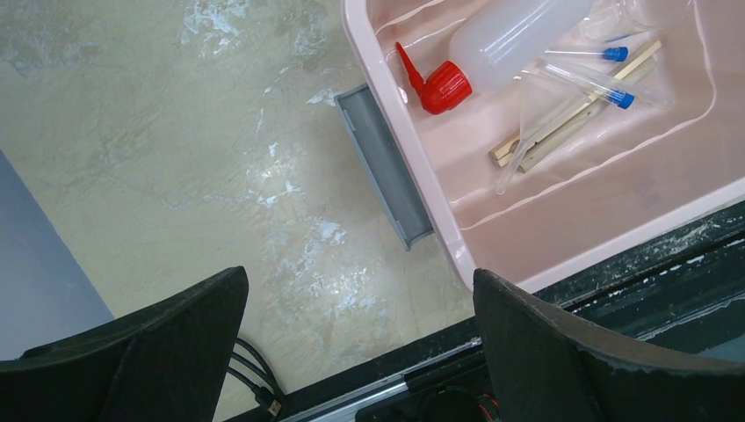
(1) If the next step is grabbing the bottle at [513, 30], which way, left or right in the camera image, should the gripper head?
Solution: right
(2) Would a gripper nudging the bottle at [513, 30] straight to the image's closest side edge push it right or left?
Solution: right
